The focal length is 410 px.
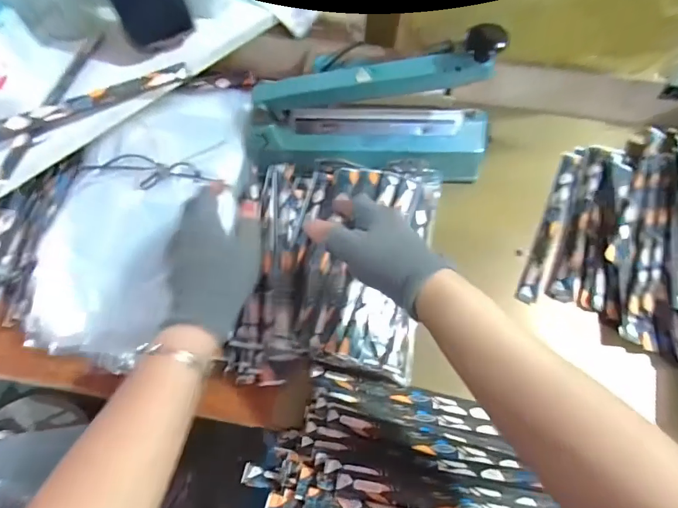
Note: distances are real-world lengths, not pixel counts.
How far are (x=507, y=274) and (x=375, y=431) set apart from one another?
0.26m

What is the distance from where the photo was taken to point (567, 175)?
0.56 meters

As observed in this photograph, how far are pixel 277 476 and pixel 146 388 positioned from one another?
0.19 m

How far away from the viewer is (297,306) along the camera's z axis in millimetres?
453

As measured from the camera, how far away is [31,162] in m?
0.44

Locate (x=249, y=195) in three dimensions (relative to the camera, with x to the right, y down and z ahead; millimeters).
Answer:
(-111, -73, 511)

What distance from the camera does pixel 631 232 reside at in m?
0.49

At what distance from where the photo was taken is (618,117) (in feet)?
1.91

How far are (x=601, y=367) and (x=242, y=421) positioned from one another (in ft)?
1.36

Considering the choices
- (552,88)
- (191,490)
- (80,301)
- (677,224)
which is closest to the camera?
(80,301)

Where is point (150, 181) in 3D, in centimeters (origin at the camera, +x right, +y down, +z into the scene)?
(-21.6, -8.3, 47.0)

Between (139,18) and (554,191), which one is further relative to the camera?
(554,191)

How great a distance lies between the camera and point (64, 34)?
542 mm

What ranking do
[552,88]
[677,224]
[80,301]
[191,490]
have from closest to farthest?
[80,301] → [677,224] → [552,88] → [191,490]

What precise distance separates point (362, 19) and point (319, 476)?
1.801ft

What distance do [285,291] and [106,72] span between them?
35.1 centimetres

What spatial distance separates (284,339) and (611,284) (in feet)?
1.27

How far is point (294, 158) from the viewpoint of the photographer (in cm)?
54.6

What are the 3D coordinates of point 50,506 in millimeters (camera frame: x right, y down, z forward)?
(-176, 154, 251)

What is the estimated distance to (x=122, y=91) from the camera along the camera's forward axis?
46.2 cm

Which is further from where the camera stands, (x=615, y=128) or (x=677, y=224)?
(x=615, y=128)

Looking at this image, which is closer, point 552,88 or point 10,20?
point 10,20

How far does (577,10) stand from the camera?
52.5cm
